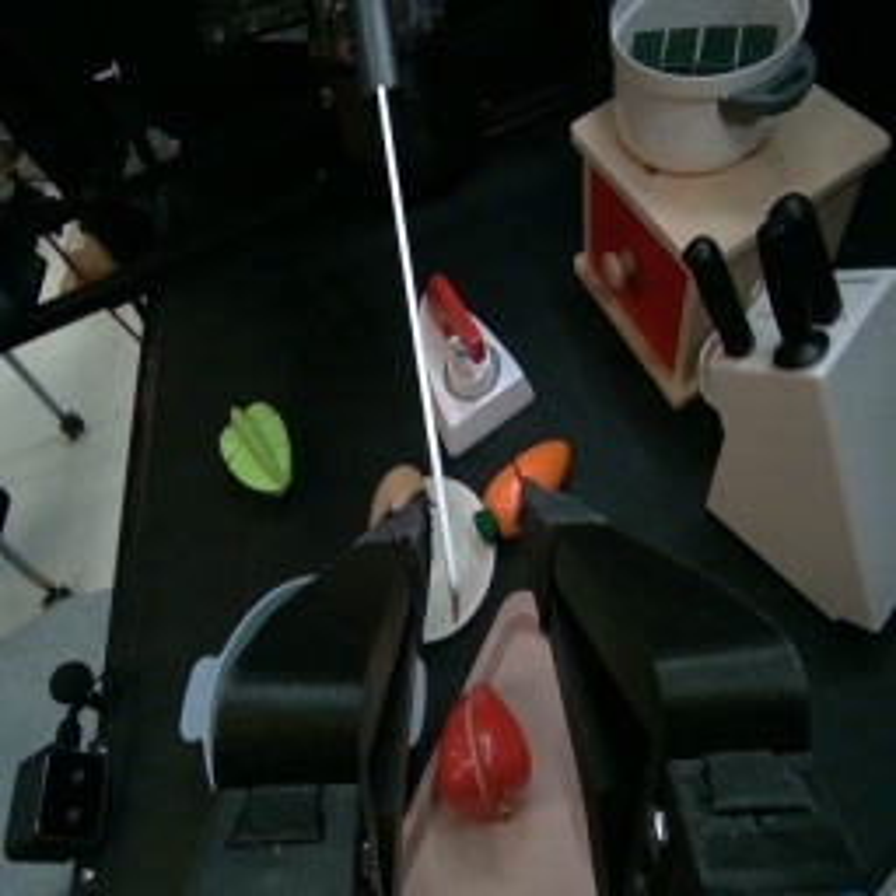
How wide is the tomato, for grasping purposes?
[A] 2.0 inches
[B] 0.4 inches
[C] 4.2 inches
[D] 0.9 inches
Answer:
[A]
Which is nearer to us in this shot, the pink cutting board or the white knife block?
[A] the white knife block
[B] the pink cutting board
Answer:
[A]
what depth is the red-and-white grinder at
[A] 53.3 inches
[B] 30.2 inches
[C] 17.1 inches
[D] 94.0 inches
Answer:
[C]
